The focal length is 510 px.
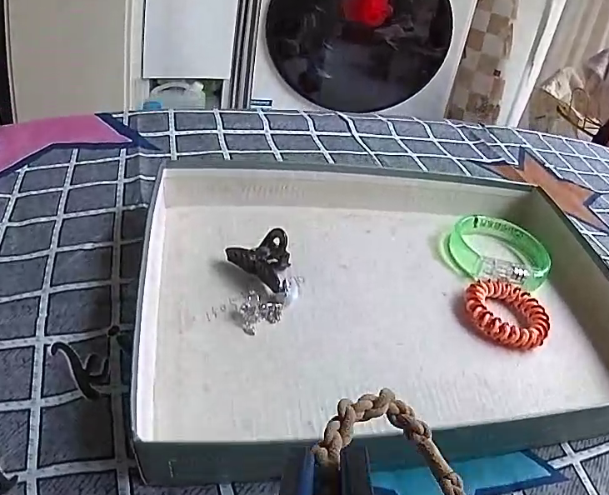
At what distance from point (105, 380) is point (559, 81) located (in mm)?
1184

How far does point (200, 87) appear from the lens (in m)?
1.36

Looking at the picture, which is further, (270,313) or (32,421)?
(270,313)

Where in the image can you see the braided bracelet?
[432, 452]

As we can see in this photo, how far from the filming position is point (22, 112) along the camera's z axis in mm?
974

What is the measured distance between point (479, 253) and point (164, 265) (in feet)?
0.71

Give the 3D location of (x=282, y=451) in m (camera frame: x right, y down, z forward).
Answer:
(-0.009, 0.076, 0.181)

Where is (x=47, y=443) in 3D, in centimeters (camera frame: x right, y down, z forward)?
(-11.7, 8.3, 19.8)

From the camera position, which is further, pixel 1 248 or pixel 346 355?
pixel 1 248

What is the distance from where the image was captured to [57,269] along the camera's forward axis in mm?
288

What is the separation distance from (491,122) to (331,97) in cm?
53.9

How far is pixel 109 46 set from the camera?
36.83 inches

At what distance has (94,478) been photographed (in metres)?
0.19

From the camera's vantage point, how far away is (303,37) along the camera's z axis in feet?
4.15

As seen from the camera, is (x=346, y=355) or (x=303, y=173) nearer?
(x=346, y=355)

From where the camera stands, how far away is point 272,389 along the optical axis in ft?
0.77

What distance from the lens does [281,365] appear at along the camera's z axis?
0.810 ft

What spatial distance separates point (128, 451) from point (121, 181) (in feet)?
0.76
